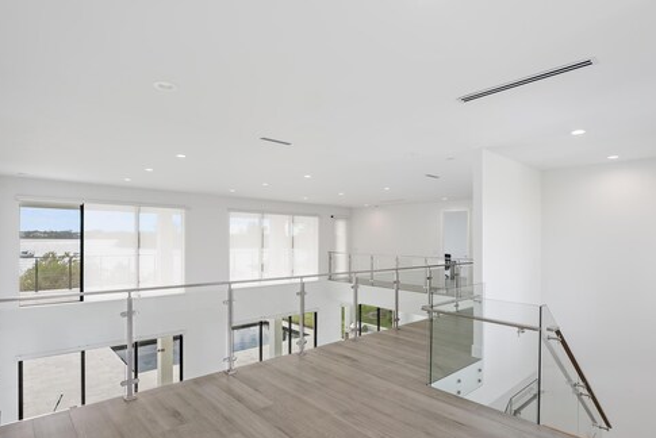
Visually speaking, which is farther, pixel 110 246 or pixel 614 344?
pixel 110 246

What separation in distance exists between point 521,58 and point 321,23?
4.70 ft

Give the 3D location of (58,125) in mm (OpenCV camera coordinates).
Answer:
(-2920, -1010, 3978)

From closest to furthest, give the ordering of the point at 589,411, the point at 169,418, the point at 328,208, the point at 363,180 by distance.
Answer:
the point at 169,418 < the point at 589,411 < the point at 363,180 < the point at 328,208

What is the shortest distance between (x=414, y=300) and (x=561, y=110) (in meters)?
4.49

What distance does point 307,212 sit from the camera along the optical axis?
12523 mm

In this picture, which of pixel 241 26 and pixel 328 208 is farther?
pixel 328 208

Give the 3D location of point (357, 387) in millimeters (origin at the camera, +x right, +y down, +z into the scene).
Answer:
(294, 1715, 3737)

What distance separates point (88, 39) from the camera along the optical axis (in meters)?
2.34

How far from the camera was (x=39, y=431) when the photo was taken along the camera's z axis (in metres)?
2.73

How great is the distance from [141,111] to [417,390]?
12.7ft

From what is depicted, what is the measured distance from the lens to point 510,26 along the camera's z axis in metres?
2.26

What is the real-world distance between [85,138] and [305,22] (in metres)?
3.67

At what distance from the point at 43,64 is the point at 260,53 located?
1.58m

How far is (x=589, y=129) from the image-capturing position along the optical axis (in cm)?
428

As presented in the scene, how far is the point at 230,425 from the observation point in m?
2.92

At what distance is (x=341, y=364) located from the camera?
4388 mm

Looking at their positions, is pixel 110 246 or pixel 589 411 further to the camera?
pixel 110 246

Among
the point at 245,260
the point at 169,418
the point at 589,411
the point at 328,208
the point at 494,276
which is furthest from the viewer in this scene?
the point at 328,208

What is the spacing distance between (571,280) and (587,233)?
2.71 ft

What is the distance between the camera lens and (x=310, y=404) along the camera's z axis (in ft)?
10.8

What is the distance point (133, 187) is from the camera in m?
8.42

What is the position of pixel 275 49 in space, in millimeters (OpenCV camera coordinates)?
(-351, -1103, 2474)
